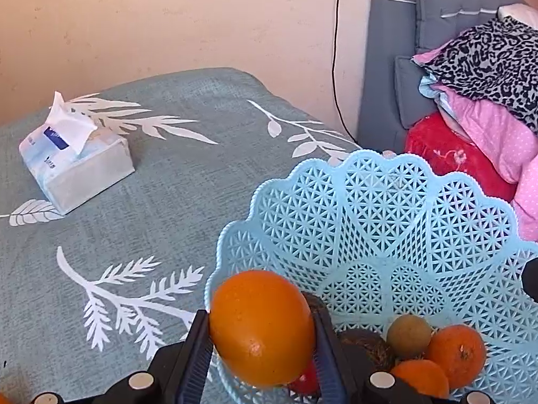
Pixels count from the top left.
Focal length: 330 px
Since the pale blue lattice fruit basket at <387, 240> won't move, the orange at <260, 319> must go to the right in the image to meet it.
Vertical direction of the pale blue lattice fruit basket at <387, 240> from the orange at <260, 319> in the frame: up
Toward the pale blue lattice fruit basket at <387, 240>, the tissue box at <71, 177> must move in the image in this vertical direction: down.
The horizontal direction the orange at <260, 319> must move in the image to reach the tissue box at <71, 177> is left.
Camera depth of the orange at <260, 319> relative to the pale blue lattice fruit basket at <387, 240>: closer.
